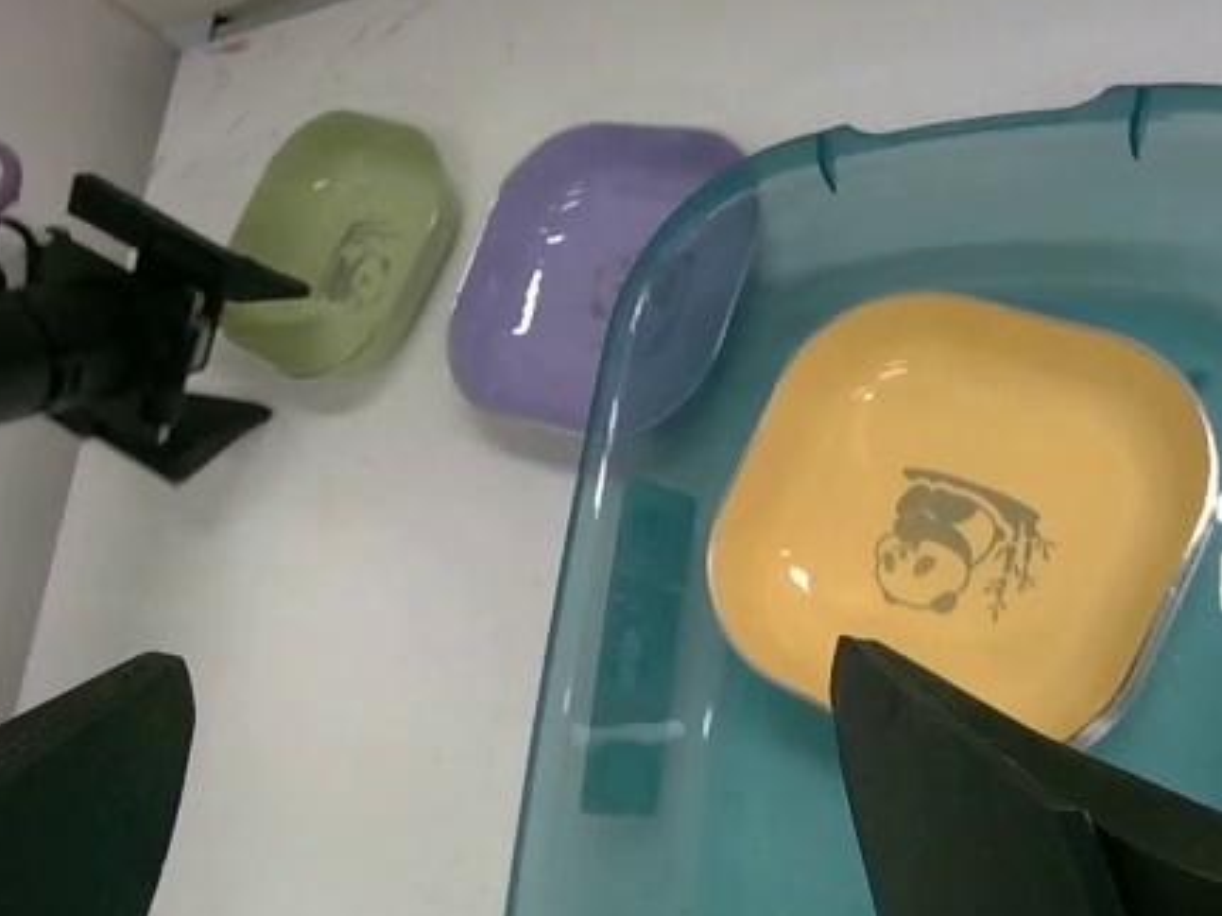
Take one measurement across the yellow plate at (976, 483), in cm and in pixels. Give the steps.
Real size ≈ 14.1 cm
Edge pixels: (744, 462), (1187, 573)
Size in pixels = √((1187 − 744)² + (573 − 462)²) = 457 px
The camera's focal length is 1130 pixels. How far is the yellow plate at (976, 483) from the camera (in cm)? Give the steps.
Depth = focal length × real size ÷ size in pixels = 1130 × 14.1 ÷ 457 = 34.9 cm
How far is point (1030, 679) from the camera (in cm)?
34.2
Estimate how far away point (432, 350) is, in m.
0.57
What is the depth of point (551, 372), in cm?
52.7
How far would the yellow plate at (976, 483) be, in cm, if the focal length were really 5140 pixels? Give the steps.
Depth = focal length × real size ÷ size in pixels = 5140 × 14.1 ÷ 457 = 158.6 cm
